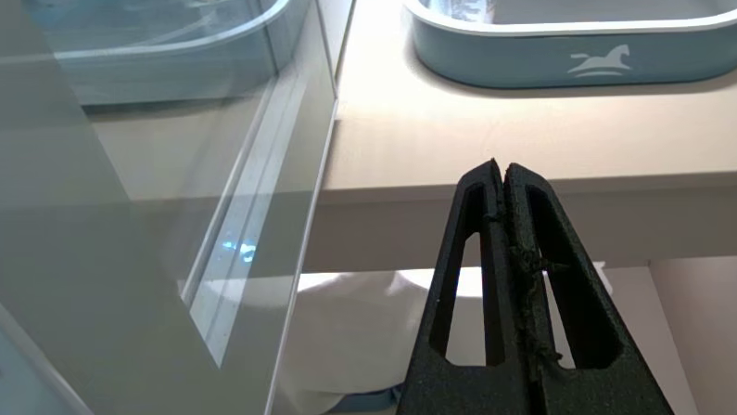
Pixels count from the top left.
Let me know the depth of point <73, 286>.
Approximately 15.5 cm.

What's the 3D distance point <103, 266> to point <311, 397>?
Close to 70.3 cm.

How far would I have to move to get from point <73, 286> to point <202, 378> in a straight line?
Straight line: 7.4 cm.

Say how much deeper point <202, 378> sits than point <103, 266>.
By about 4.8 cm.

